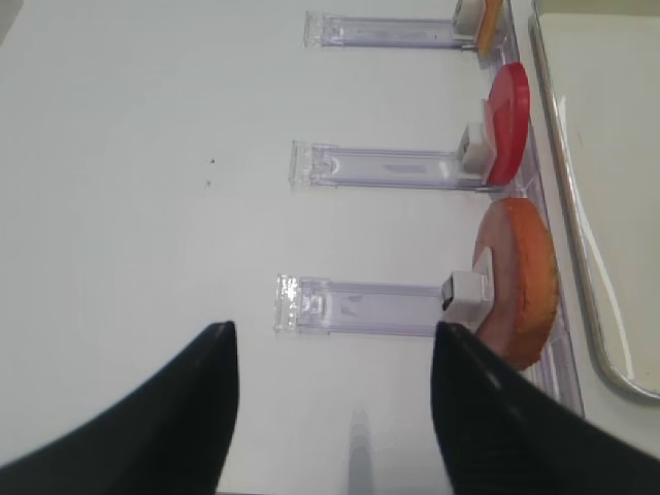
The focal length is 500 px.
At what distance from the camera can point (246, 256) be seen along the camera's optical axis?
0.355m

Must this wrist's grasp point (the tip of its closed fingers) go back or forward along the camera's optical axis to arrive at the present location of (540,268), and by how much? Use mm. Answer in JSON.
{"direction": "forward", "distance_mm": 122}

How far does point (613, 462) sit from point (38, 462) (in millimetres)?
73

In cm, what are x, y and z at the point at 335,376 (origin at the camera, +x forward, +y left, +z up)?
(31.4, -0.3, -9.4)

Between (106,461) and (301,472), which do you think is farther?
(301,472)

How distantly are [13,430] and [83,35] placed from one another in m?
0.340

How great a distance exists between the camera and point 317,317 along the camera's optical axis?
33.2 cm

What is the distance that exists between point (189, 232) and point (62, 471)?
1.023 ft

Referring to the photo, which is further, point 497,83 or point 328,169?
point 328,169

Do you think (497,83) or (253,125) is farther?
(253,125)

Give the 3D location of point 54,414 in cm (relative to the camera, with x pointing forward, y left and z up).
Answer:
(30.4, 16.5, -11.3)

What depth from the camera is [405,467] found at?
0.288 m

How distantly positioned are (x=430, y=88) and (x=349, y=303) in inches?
8.14

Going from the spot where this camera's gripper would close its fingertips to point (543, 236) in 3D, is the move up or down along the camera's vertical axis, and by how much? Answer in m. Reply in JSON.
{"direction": "up", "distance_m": 0.022}

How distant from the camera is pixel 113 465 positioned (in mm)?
64

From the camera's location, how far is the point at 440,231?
14.33 inches

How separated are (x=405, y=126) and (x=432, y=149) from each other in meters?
0.030

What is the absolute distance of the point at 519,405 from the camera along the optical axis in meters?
0.080

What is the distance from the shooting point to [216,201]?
378mm

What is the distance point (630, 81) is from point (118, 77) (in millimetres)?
437

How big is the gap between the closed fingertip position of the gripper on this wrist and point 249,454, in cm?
20.6

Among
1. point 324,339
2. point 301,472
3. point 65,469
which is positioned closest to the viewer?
point 65,469

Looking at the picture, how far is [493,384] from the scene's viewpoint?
0.286 feet

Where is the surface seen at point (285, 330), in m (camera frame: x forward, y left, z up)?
(0.328, 0.030, -0.069)

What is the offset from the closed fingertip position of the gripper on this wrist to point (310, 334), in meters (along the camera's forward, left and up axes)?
(0.206, 0.014, -0.043)

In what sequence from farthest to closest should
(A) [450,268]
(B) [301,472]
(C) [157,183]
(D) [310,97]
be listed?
(D) [310,97] > (C) [157,183] > (A) [450,268] > (B) [301,472]

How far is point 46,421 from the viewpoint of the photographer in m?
0.302
